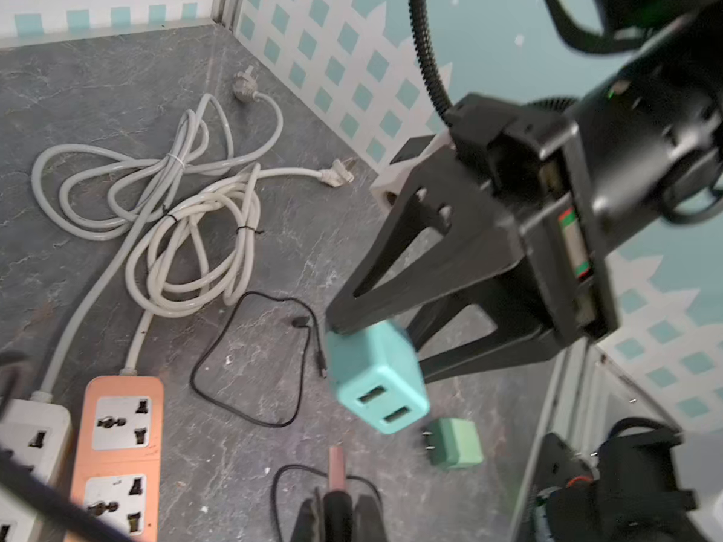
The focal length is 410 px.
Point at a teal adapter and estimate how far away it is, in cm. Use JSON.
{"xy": [375, 371], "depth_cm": 15.0}
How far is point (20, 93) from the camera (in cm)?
41.2
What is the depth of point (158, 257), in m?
0.374
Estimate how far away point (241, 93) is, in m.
0.545
